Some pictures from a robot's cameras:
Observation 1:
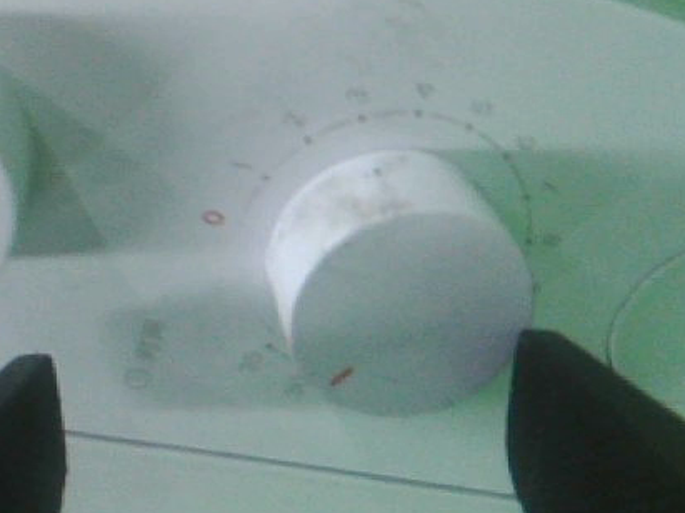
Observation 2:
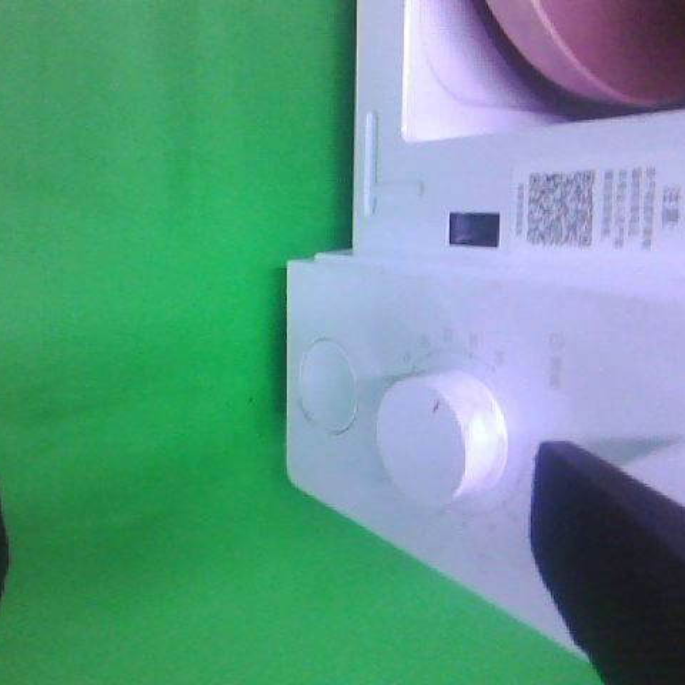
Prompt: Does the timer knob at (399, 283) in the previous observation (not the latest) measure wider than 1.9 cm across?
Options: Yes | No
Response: Yes

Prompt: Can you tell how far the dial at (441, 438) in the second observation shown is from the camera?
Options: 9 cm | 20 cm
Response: 20 cm

